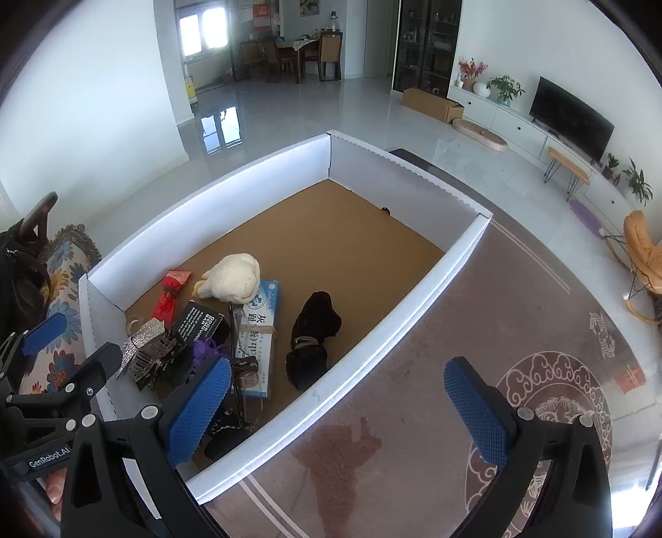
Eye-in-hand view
Estimate the camera's range to the surface at [166, 149].
A. 129cm
B. 67cm
Answer: A
Which one is more distant from the lens: the surface at [168, 126] or the surface at [390, 386]?
A. the surface at [168, 126]
B. the surface at [390, 386]
Answer: A
How far does the camera sit from the surface at [326, 85]?
A. 284cm
B. 546cm
Answer: A
How far apart, point to point, are the surface at [166, 183] and the surface at [335, 474]?
A. 377cm
B. 190cm
C. 48cm
D. 96cm
Answer: B
